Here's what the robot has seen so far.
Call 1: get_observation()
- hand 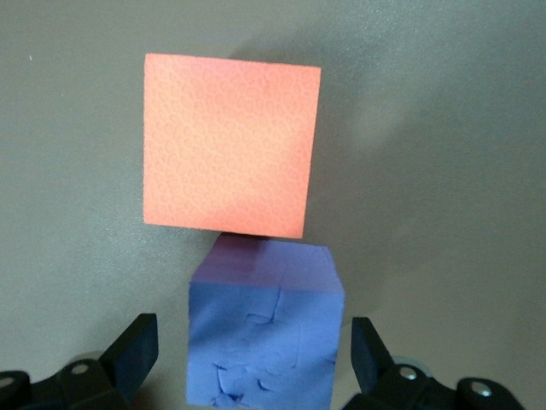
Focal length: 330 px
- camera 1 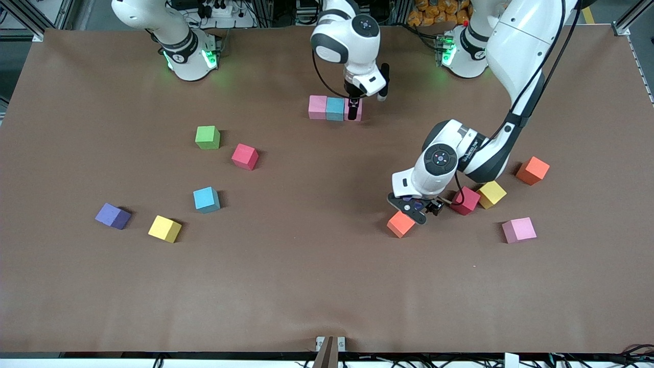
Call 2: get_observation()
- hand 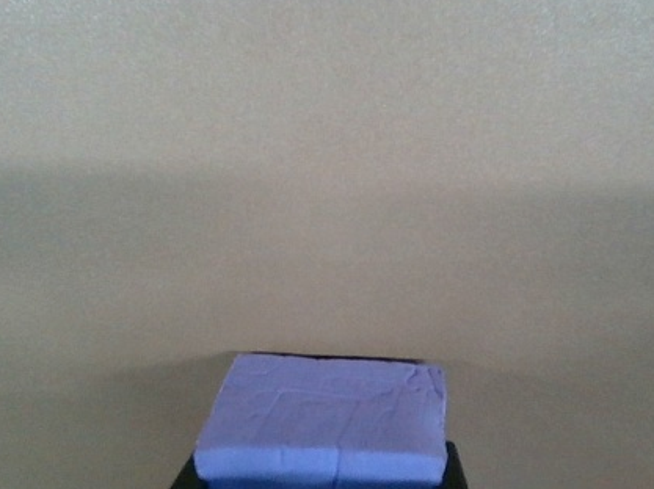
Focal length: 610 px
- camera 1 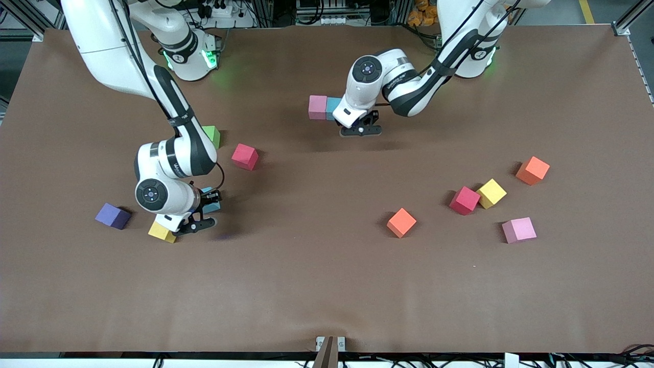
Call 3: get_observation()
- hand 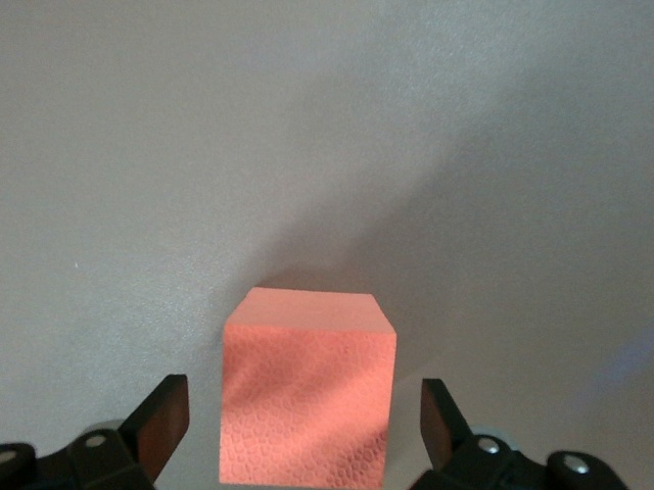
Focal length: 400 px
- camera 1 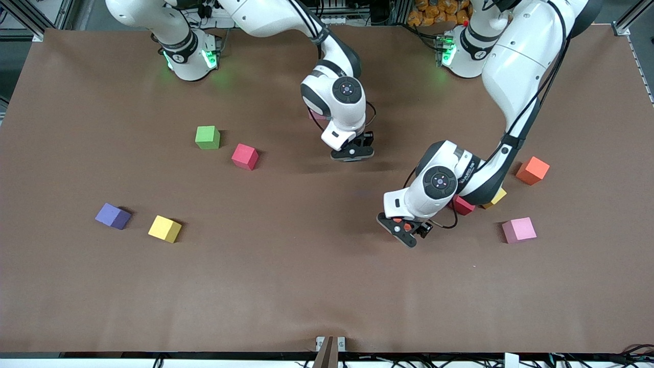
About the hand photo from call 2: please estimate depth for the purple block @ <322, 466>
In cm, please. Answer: I'd say 12.9cm.
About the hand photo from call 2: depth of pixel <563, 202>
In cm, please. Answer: Approximately 17.6cm.
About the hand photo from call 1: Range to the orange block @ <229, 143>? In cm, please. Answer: That's 11.6cm.
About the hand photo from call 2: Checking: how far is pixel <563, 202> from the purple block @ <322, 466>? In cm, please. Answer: That's roughly 10.4cm.
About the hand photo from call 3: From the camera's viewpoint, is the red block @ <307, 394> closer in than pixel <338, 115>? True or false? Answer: True
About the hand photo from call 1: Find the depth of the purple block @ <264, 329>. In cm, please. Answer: Looks like 13.2cm.
